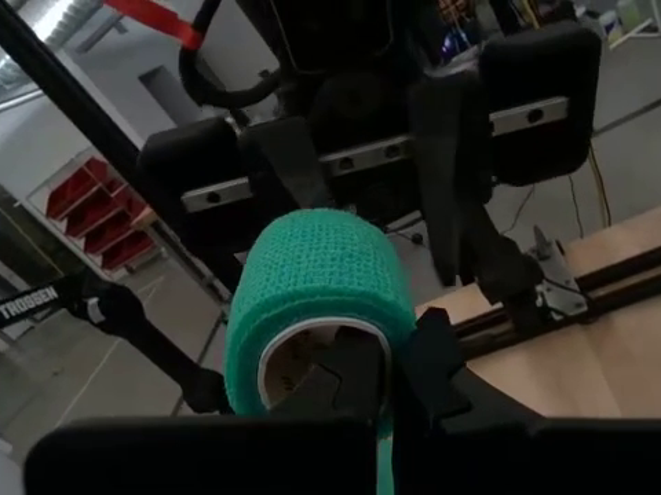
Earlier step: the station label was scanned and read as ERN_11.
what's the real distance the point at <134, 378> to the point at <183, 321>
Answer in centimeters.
About 58.2 cm
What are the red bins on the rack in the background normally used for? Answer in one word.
Storage
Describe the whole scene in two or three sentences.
A green, textured roll with a pale core is held at the tips of a black gripper. Behind it are black robot arms and equipment, with a light wooden surface on the right. Farther back there is a grey floor and a rack of red bins.
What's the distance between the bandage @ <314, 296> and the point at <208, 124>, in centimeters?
About 13.5 cm
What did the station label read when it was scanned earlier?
The station label read ERN_11.
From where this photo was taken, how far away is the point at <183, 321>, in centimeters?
About 373.3 cm
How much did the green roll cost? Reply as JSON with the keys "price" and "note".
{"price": null, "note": "The photo doesn't show what the roll cost, so I can't tell."}
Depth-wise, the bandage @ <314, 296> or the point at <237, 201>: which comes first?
The bandage @ <314, 296>
